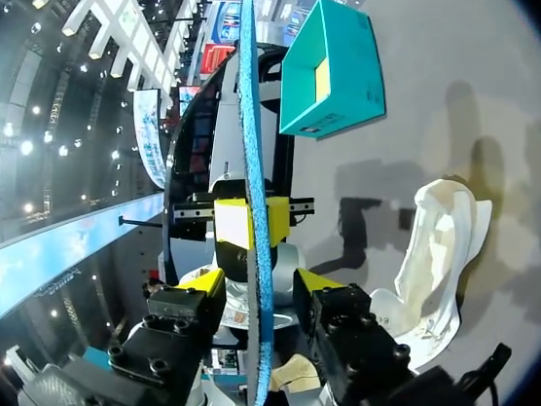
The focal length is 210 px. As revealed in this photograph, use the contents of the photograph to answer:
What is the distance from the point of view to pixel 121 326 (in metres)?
5.08

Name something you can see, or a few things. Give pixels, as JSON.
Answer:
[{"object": "insole", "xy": [250, 166]}]

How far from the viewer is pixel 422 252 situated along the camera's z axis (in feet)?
0.61

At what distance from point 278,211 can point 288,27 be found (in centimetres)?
592.4

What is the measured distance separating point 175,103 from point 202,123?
4553 millimetres

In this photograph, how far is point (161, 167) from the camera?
581.3 cm

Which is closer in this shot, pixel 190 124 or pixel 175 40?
pixel 190 124

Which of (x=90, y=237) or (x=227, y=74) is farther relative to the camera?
(x=90, y=237)

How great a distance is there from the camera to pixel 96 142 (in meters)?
4.32

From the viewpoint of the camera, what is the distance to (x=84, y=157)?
395.2 centimetres

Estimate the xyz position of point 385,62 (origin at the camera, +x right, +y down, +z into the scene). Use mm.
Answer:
(257, -300, 321)

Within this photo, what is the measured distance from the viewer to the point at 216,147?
2433 millimetres

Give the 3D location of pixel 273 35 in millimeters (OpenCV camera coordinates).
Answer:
(163, -4510, 4239)

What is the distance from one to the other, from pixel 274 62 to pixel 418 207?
2.97 meters

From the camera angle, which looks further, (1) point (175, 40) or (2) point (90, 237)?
(1) point (175, 40)

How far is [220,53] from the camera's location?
5484mm

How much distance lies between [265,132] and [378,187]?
2.41 m

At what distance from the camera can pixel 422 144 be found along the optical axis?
0.881 feet
